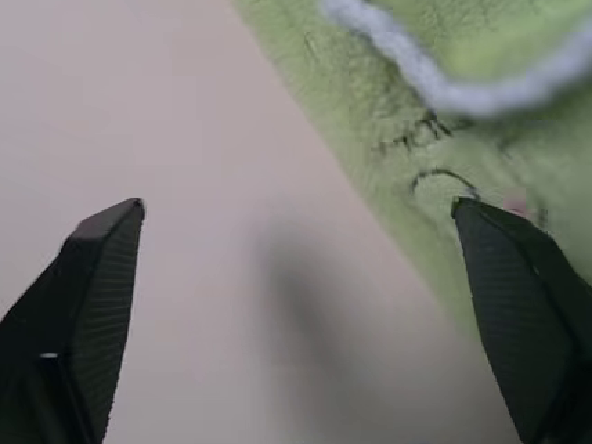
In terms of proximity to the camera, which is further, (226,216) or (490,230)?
(226,216)

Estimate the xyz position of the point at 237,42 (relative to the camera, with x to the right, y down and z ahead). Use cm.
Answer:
(-2.2, -6.8, 20.0)

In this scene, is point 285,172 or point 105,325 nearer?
point 105,325

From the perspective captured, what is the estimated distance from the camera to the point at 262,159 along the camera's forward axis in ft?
0.642

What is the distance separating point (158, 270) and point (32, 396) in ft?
0.401

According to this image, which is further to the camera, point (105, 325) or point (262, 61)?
point (262, 61)

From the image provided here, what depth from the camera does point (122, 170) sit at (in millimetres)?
208

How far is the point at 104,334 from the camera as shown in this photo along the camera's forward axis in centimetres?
9.7

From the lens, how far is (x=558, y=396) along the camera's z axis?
0.085m

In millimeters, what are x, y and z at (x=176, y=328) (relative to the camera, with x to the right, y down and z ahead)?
(-44, 39, 199)

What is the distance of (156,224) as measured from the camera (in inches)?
7.97

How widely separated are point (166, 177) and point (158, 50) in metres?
0.052

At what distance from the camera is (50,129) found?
0.706 feet

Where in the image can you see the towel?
(537, 62)

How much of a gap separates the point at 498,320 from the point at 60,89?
0.188m

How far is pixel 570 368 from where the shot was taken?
81 mm

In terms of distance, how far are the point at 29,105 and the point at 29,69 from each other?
0.051 feet

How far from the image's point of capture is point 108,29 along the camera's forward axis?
21.2 cm
